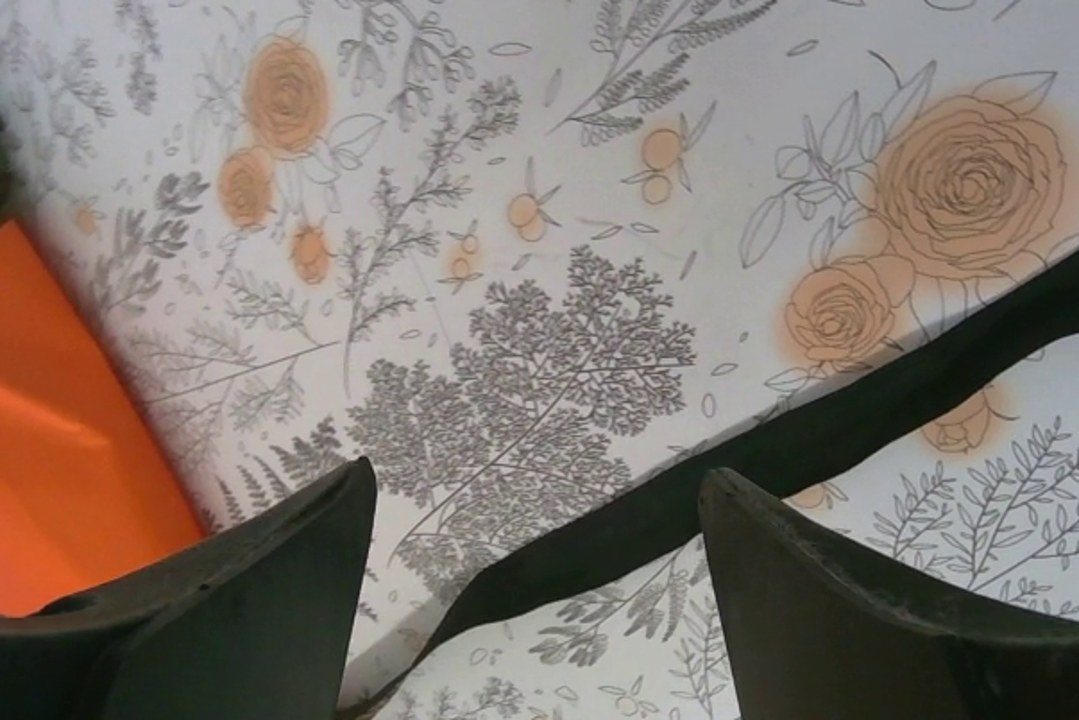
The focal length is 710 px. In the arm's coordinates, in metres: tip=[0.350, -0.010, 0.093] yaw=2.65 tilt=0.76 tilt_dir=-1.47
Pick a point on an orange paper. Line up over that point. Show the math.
Orange paper: at (77, 502)
Where the gripper would land: (661, 394)
Gap right in the image ≈ -0.234 m
Gap up in the image ≈ -0.064 m
Image right, in the arm's axes = (cos(yaw), sin(yaw)) = (cos(2.65), sin(2.65)) = (-0.882, 0.472)
Image up, in the arm's axes = (-sin(yaw), cos(yaw)) = (-0.472, -0.882)
Move = gap right × image right + gap up × image up = -0.234 × (-0.882, 0.472) + (-0.064) × (-0.472, -0.882) = (0.237, -0.054) m
Goal = tip + move = (0.350, -0.010) + (0.237, -0.054) = (0.587, -0.064) m
Length of the move = √(0.237² + (-0.054)²) = 0.243 m
Lined up before moving (within 0.02 m)? 0.243 ≥ 0.02, so no
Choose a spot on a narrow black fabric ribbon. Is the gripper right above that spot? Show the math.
Narrow black fabric ribbon: at (820, 439)
Where the gripper would land: (661, 394)
Gap right in the image ≈ 0.048 m
Gap up in the image ≈ -0.006 m
Image right, in the arm's axes = (cos(yaw), sin(yaw)) = (cos(2.65), sin(2.65)) = (-0.882, 0.472)
Image up, in the arm's axes = (-sin(yaw), cos(yaw)) = (-0.472, -0.882)
Move = gap right × image right + gap up × image up = 0.048 × (-0.882, 0.472) + (-0.006) × (-0.472, -0.882) = (-0.040, 0.028) m
Goal = tip + move = (0.350, -0.010) + (-0.040, 0.028) = (0.310, 0.018) m
Length of the move = √((-0.040)² + 0.028²) = 0.049 m
Lined up (within 0.02 m)? 0.049 ≥ 0.02, so no
